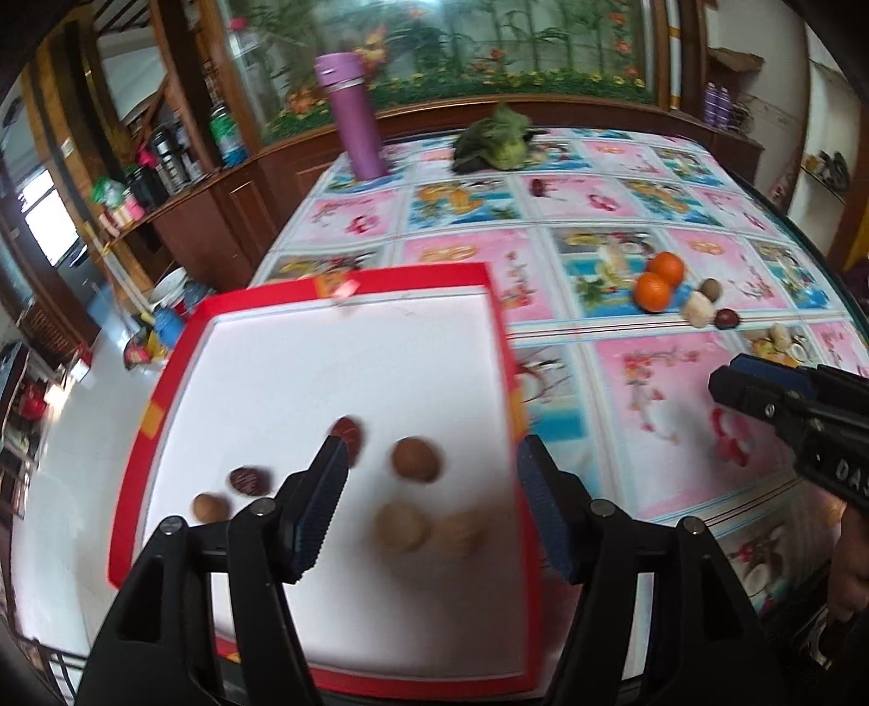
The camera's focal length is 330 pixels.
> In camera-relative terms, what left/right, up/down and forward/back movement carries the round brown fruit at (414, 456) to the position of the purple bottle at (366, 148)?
Left by 3.5 inches, up by 14.4 inches and forward by 10.8 inches
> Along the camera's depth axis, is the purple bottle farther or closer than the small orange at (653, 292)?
Farther
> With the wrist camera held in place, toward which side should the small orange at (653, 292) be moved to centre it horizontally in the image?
Left
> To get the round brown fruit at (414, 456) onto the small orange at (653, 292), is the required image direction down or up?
Up
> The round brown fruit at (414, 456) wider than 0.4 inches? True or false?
True
